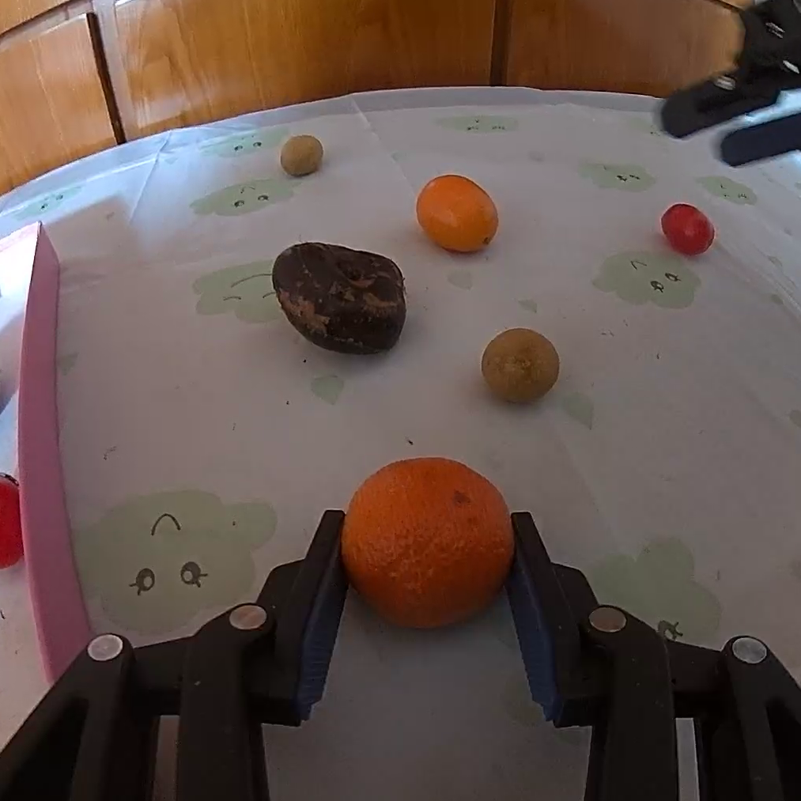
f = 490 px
If you stood in front of the camera looking at it, would the tomato at pixel 687,228 be on your left?
yes
In image pixel coordinates, with x growing rightward, does the big dark fruit at pixel 341,307 have a larger x value than the brown round fruit at pixel 520,365?
no
The tomato at pixel 687,228 would fall on which page of a book spread, left or right, if the image is printed mirrored?
left
Tearing strips off a print of this image starting at its bottom, which of the tomato at pixel 687,228 or the brown round fruit at pixel 520,365 is torn away first?
the brown round fruit
